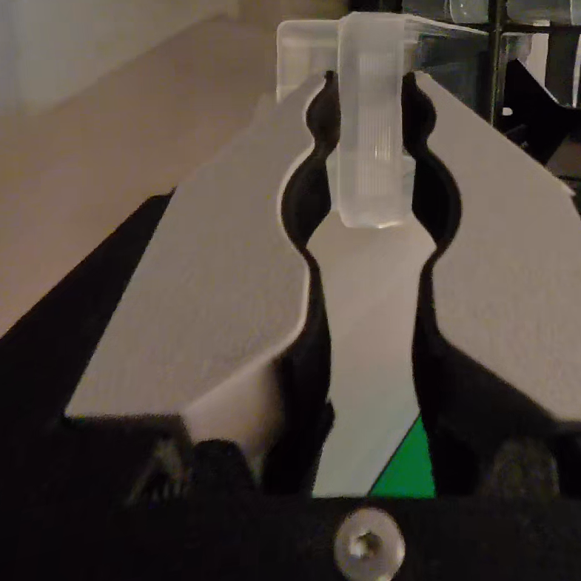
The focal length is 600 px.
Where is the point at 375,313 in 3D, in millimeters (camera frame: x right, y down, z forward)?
(49, 9, 333)

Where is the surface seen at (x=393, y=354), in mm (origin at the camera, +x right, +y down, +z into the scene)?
(65, 34, 371)

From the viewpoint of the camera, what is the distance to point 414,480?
0.375 m

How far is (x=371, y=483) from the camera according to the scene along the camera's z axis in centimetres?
37.7

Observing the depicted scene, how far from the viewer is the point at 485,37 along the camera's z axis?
0.211 meters

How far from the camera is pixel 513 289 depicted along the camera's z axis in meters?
0.077

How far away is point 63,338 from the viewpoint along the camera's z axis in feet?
0.260

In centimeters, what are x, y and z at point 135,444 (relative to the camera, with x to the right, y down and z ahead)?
(-1.5, 1.4, 7.0)

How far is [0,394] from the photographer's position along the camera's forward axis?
75 mm

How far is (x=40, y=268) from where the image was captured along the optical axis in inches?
5.85

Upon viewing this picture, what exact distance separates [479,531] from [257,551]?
19mm

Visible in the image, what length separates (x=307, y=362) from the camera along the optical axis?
76mm

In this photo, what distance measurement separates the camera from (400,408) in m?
0.401
